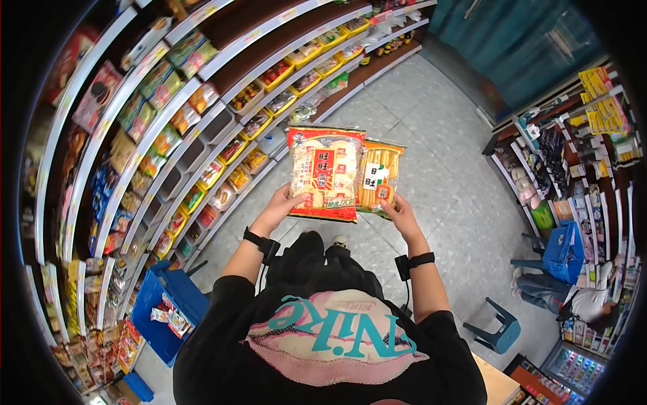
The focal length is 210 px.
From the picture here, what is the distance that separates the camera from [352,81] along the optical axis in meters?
1.371

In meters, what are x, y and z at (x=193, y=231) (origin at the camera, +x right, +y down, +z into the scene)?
(-1.008, 0.159, 1.238)

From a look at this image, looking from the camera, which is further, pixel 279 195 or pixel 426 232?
pixel 426 232

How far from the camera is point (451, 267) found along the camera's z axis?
1413mm

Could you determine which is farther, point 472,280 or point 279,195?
point 472,280

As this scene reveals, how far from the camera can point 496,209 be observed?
1.400 meters

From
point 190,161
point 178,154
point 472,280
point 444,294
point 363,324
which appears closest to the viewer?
point 363,324

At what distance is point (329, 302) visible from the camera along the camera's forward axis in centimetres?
32.1

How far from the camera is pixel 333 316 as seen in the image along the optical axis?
0.284m

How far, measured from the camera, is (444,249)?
1.401 metres

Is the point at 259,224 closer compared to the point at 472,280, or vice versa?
the point at 259,224

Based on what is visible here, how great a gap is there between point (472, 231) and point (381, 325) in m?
1.552

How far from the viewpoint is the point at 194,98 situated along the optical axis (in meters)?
0.528

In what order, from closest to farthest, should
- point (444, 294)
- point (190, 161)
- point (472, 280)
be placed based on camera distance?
point (444, 294) < point (190, 161) < point (472, 280)

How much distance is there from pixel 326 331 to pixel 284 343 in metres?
0.064

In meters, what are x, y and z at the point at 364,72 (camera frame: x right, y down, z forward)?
(0.252, -1.099, 1.386)

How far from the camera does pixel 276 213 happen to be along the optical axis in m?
0.479

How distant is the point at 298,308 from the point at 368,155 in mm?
406

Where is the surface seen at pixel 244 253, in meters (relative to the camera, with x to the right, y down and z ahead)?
(-0.195, 0.097, 0.421)

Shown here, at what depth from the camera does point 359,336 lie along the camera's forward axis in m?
0.256

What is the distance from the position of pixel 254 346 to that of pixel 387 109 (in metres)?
1.670

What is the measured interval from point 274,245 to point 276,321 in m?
0.279

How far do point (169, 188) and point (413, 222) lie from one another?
3.413ft
